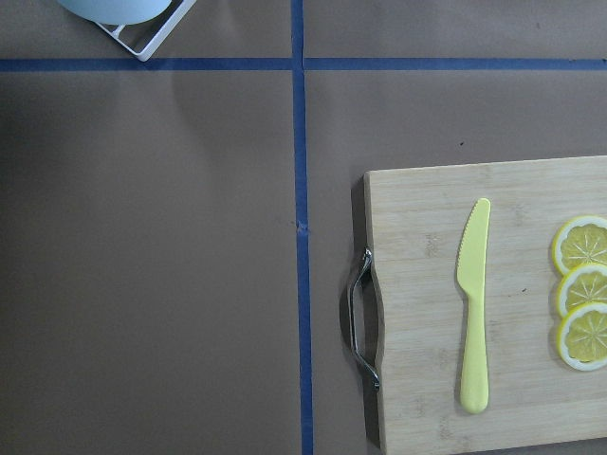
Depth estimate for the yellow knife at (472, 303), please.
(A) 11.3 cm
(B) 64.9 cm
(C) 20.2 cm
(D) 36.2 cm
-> (D)
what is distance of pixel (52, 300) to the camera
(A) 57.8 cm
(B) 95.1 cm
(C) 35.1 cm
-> (C)
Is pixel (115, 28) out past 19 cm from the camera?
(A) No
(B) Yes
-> (B)
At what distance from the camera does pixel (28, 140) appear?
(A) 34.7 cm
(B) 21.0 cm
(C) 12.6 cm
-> (A)
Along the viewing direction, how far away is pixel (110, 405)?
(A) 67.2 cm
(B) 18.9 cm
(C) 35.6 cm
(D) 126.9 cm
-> (C)
